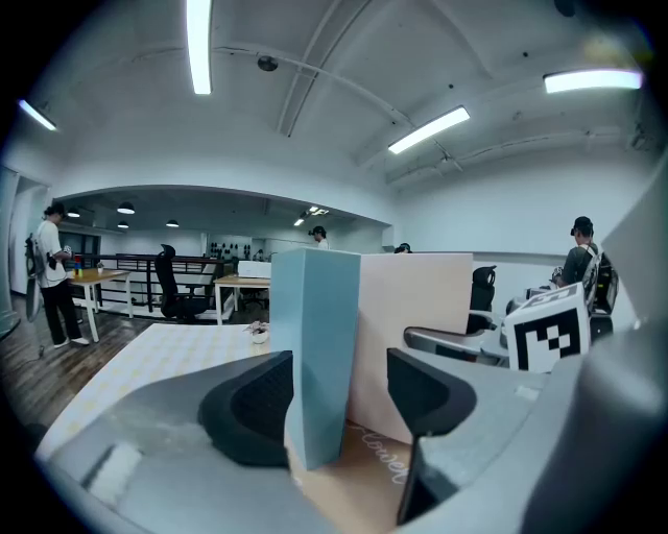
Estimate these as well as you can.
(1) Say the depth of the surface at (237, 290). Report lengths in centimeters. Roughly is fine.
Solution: That's 279 centimeters.
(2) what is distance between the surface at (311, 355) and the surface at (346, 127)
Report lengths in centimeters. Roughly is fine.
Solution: It's about 326 centimeters.
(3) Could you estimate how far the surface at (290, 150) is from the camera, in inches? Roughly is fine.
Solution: Looks like 91 inches.
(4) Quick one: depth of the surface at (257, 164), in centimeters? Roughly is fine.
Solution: Depth: 210 centimeters.
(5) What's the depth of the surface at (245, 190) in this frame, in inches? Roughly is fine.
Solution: It's roughly 82 inches from the lens.
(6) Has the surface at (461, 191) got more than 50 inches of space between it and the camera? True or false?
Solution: true
